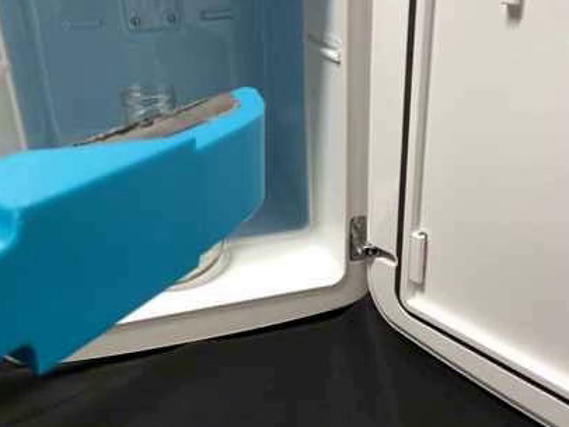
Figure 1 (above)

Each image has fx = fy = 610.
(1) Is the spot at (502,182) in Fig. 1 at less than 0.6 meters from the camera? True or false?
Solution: True.
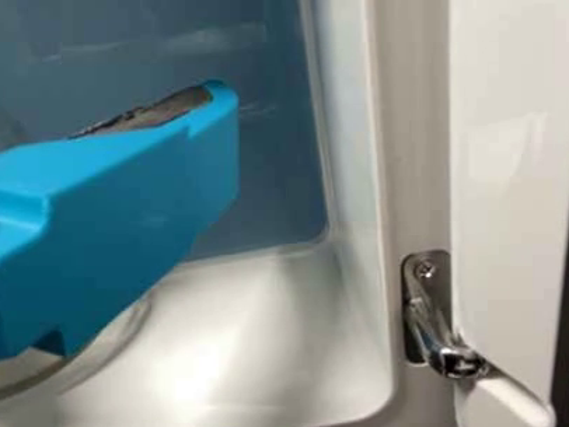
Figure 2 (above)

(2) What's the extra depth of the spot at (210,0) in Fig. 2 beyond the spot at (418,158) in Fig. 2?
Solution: Approximately 0.070 meters.
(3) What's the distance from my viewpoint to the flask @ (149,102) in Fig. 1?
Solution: Approximately 0.390 meters.
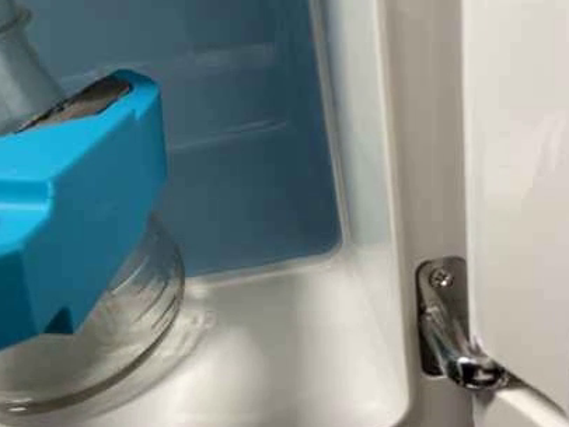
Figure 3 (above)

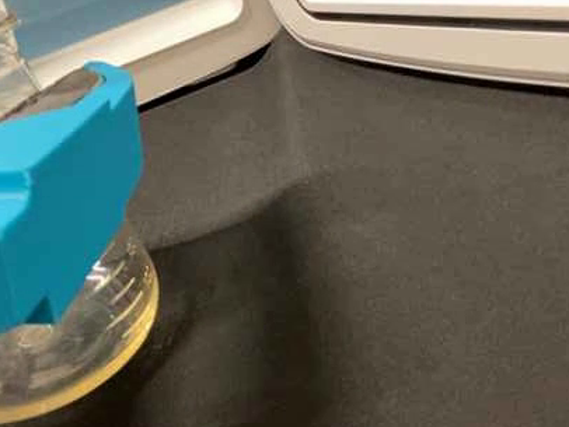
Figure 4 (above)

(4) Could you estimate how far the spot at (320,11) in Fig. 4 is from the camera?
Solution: Approximately 0.310 meters.
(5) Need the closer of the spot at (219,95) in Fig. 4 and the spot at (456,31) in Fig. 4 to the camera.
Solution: The spot at (456,31) in Fig. 4.
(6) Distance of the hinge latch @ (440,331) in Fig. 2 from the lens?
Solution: Approximately 0.145 meters.
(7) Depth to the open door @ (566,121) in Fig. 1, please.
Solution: Approximately 0.283 meters.
